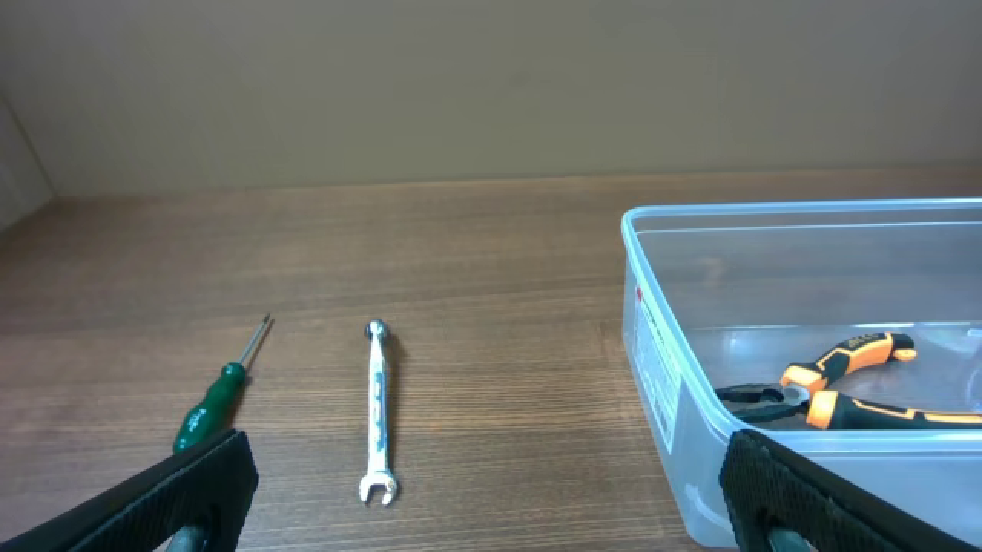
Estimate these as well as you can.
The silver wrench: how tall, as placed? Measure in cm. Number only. 2.2
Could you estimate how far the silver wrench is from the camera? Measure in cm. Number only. 27.1
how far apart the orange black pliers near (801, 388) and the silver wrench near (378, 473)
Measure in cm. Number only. 25.1
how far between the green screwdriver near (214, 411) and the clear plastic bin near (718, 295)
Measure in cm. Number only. 34.0
